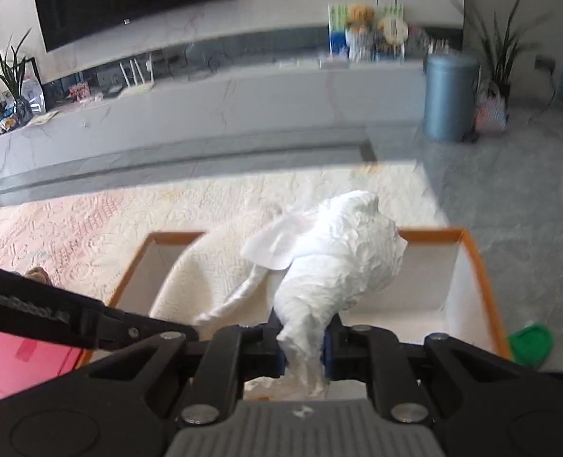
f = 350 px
Tell me how far into the scene the spot at pixel column 82, row 62 sits, measured from the camera. In cm, please. Answer in JSON. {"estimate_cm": 174}
Tell me how far into the scene the spot at pixel column 289, row 141 sits, measured from the camera. In cm, please. Answer in JSON. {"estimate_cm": 163}
Tell me how far into the scene the spot at pixel column 214, row 161 sits, measured from the camera. In cm, please. Answer in JSON. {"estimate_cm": 158}
Tell me how far into the scene the spot at pixel column 191, row 50 sits, measured from the camera. In cm, please. Answer in JSON. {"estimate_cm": 172}
Tell me how far into the scene the spot at pixel column 187, row 145 sits, measured from the camera. In cm, please. Answer in JSON. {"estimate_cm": 174}
